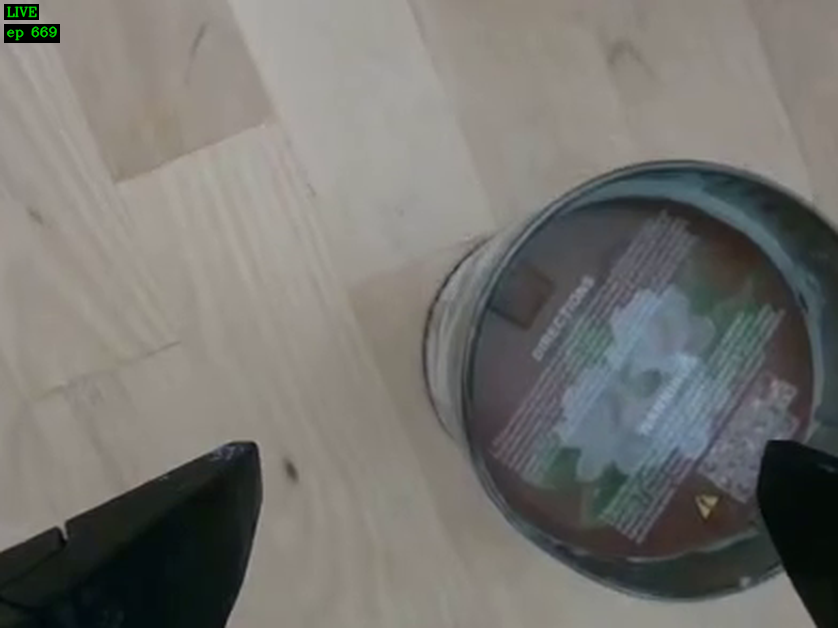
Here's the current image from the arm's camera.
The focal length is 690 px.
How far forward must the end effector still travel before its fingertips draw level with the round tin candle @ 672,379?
around 2.5 cm
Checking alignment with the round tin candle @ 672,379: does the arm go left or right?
right
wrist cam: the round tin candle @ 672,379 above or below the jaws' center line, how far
up: 0.5 cm
